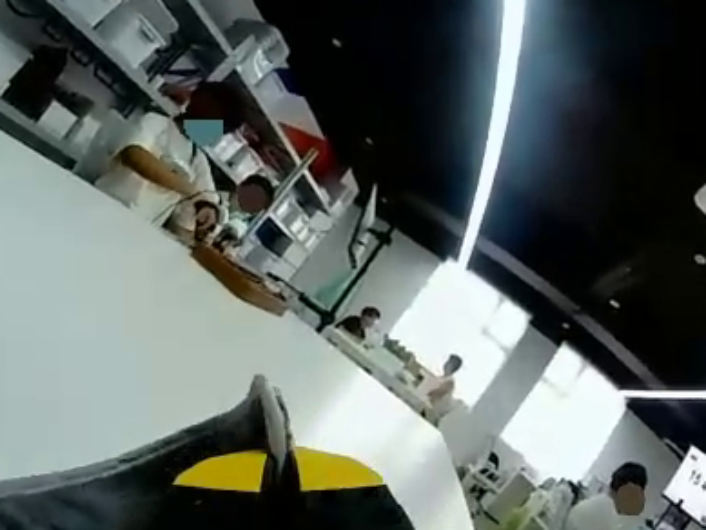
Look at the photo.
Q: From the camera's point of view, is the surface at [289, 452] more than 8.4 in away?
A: No.
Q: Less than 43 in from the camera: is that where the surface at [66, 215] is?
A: Yes.
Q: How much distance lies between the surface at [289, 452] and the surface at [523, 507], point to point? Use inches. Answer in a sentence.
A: The surface at [289, 452] and the surface at [523, 507] are 197.7 in apart.
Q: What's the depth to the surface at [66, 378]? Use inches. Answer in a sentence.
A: From the lens, the surface at [66, 378] is about 6.9 in away.
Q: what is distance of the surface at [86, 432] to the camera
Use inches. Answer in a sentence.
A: From where the picture was taken, the surface at [86, 432] is about 6.0 in away.
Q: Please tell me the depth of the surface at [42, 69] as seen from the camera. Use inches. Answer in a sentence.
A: The surface at [42, 69] has a depth from the camera of 54.3 in.
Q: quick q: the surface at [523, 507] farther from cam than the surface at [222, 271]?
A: Yes.
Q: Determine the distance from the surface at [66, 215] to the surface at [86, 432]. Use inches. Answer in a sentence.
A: The 3D distance between the surface at [66, 215] and the surface at [86, 432] comes to 17.7 in.
